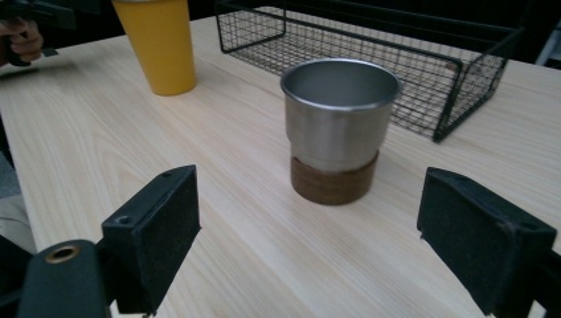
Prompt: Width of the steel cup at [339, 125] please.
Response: 2.5 in

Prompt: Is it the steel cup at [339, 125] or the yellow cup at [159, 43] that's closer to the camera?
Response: The steel cup

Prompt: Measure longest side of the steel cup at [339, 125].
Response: 4.3 in

